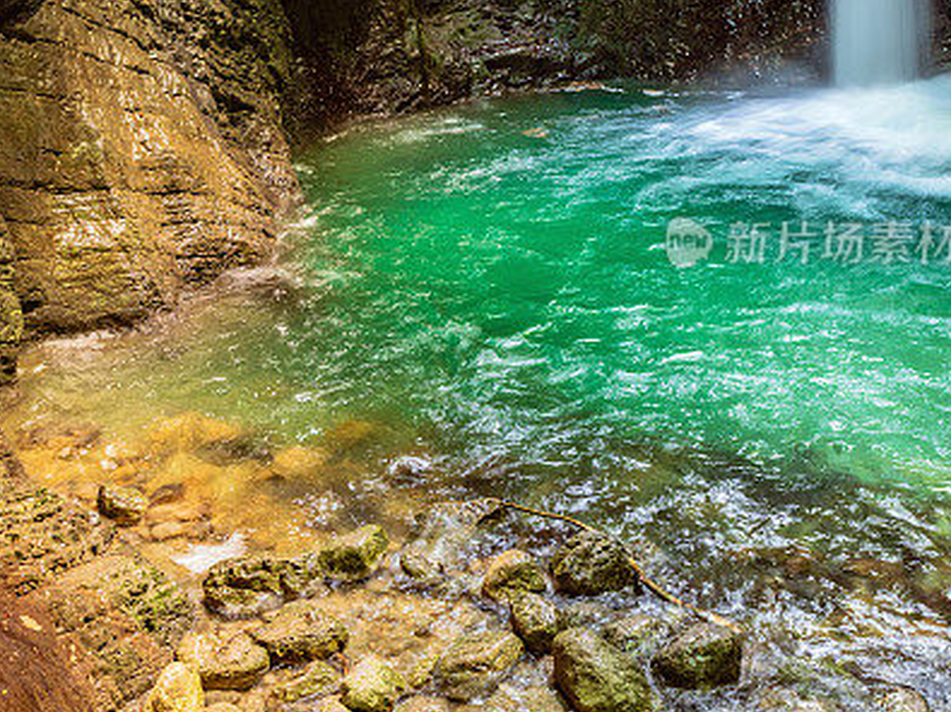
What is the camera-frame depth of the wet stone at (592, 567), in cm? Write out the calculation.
Opposite edges: (550, 570), (634, 570)
Actual span across the line of sight ~ 35.6 cm
Span in pixels = 634 - 550 = 84 px
Focal length ~ 900 px
Distance = focal length * actual span / span in pixels = 900 * 35.6 / 84 = 381.4 cm
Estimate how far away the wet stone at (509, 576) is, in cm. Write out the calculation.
Opposite edges: (481, 582), (546, 582)
Actual span across the line of sight ~ 27.5 cm
Span in pixels = 546 - 481 = 65 px
Distance = focal length * actual span / span in pixels = 900 * 27.5 / 65 = 380.8 cm
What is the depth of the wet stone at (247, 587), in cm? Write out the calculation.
Opposite edges: (202, 588), (281, 588)
Actual span across the line of sight ~ 33.4 cm
Span in pixels = 281 - 202 = 79 px
Distance = focal length * actual span / span in pixels = 900 * 33.4 / 79 = 380.5 cm
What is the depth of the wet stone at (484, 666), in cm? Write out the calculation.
Opposite edges: (511, 631), (451, 699)
Actual span across the line of sight ~ 34.0 cm
Span in pixels = sqrt((511 - 451)**2 + (699 - 631)**2) = 91 px
Distance = focal length * actual span / span in pixels = 900 * 34.0 / 91 = 336.3 cm
